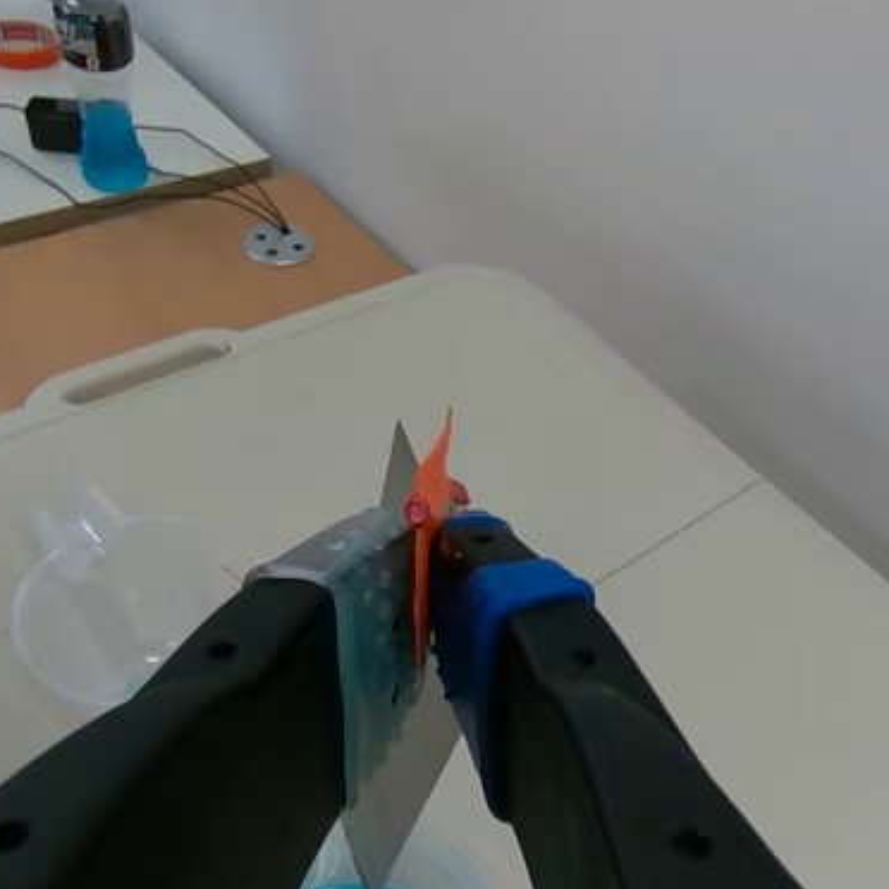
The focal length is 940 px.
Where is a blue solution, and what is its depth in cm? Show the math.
Pixel: (111, 146)
Endpoints: (114, 101), (114, 189)
Apparent size = 189 - 101 = 88 px
Actual size ≈ 8.8 cm
Distance = focal length × actual size / apparent size = 940 × 8.8 / 88 = 94.0 cm
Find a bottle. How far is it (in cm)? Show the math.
Pixel: (89, 15)
Endpoints: (72, 78), (129, 68)
Apparent size = √((129 - 72)² + (78 - 68)²) = 58 px
Actual size ≈ 5.8 cm
Distance = focal length × actual size / apparent size = 940 × 5.8 / 58 = 94.0 cm
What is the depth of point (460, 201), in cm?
90.7
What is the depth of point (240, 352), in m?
0.576
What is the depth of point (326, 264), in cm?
99.1
